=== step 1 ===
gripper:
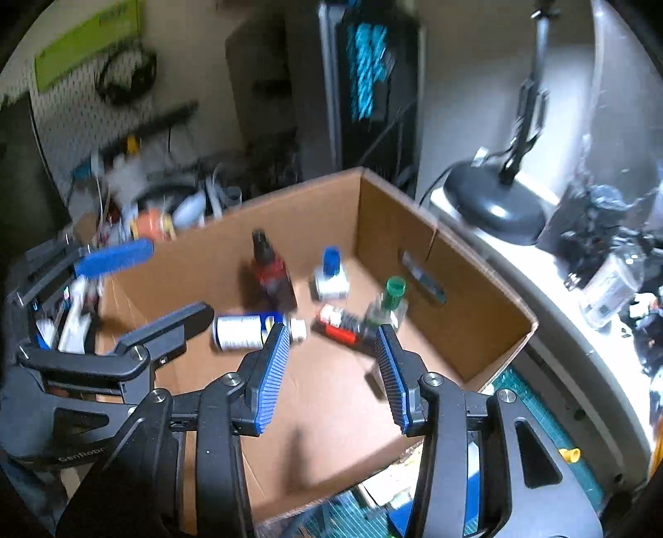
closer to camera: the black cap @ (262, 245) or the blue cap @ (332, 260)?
the black cap

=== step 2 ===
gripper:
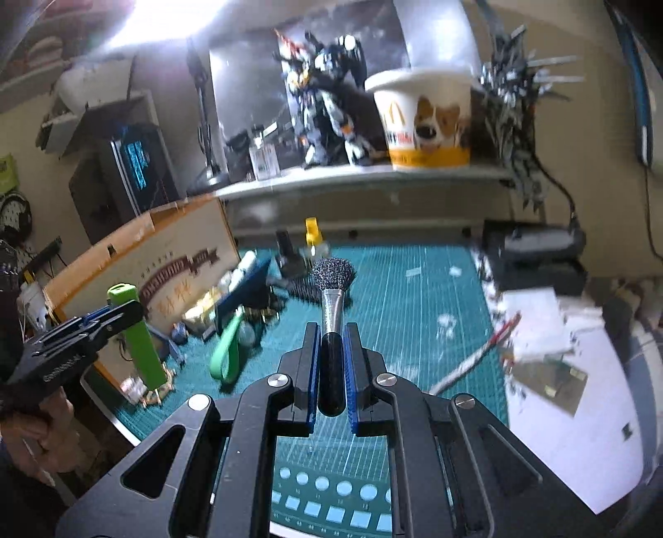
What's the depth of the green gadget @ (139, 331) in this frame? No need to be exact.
roughly 17 cm

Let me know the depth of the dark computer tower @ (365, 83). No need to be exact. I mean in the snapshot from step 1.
roughly 25 cm

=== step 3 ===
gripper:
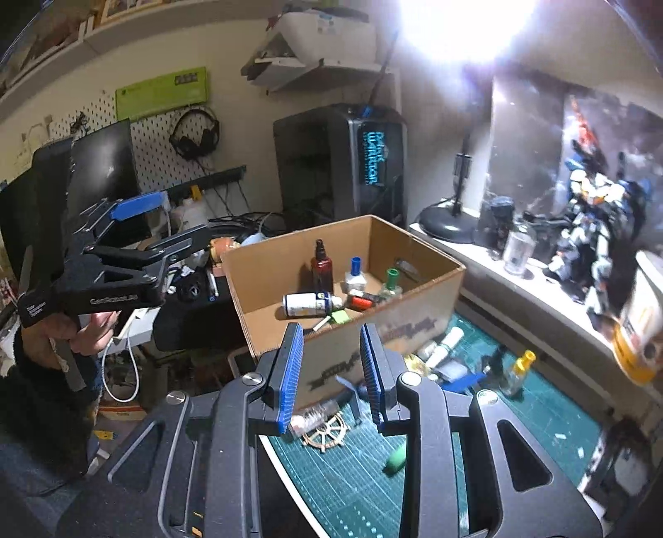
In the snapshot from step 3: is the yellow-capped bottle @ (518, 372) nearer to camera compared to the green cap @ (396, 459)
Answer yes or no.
no

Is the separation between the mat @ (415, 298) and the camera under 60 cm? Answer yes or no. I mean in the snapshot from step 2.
yes

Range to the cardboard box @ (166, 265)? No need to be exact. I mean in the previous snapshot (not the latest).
roughly 32 cm

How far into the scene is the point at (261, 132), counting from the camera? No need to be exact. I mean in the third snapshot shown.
roughly 91 cm

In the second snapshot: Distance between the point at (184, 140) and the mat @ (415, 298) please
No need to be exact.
roughly 75 cm

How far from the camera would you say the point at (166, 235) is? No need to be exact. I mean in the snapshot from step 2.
roughly 32 cm

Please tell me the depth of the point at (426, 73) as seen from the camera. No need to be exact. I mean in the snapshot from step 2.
roughly 24 cm

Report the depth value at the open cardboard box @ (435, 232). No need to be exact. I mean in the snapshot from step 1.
roughly 24 cm

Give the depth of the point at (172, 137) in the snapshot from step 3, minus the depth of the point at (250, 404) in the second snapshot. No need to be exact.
68 cm

